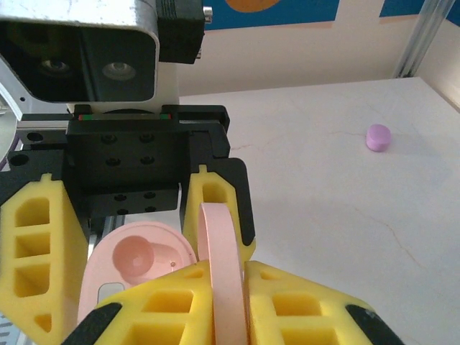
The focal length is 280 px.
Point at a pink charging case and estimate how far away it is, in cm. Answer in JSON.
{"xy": [139, 251], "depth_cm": 10.5}
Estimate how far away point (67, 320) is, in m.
0.094
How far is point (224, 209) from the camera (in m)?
0.084
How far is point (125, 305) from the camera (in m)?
0.063
